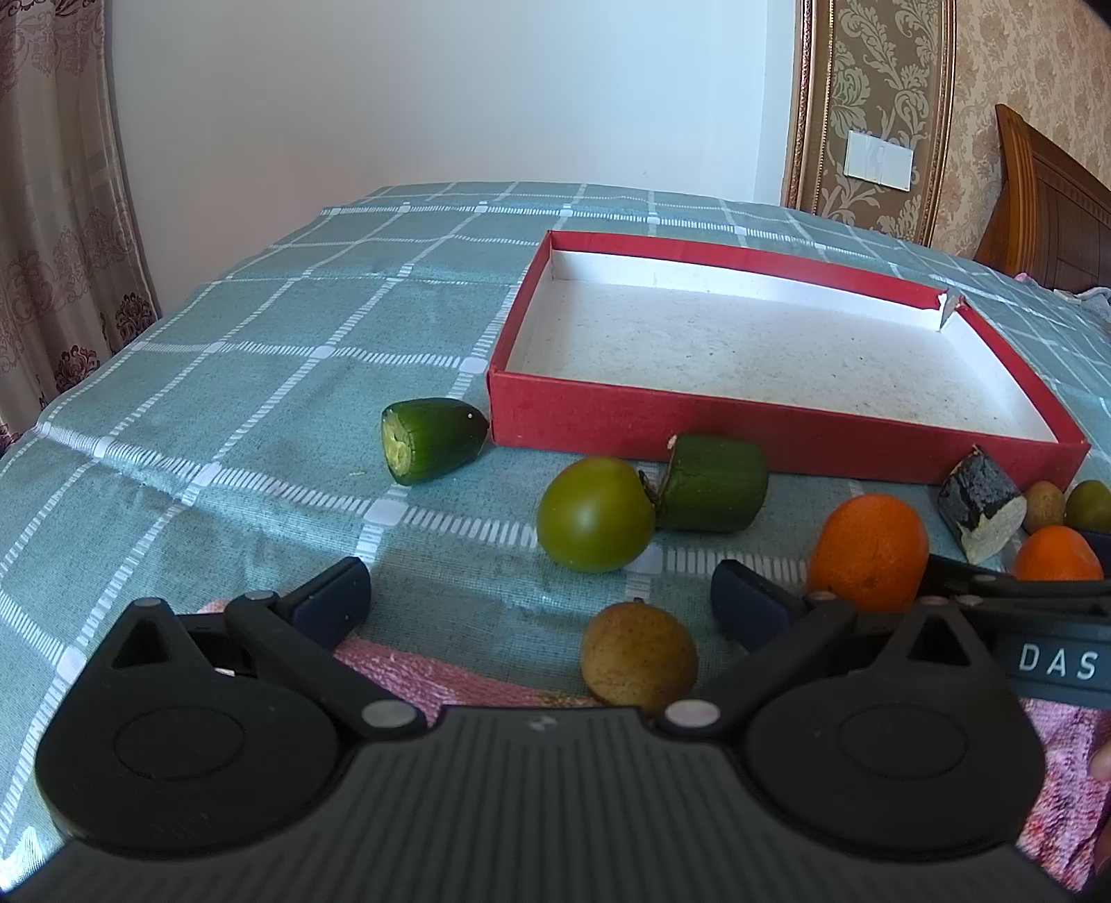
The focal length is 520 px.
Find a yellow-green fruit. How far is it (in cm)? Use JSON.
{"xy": [596, 515], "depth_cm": 14.3}
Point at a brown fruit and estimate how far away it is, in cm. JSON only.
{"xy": [638, 656], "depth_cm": 10.9}
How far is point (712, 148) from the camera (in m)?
0.780
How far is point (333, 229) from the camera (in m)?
0.478
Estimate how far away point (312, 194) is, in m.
0.767
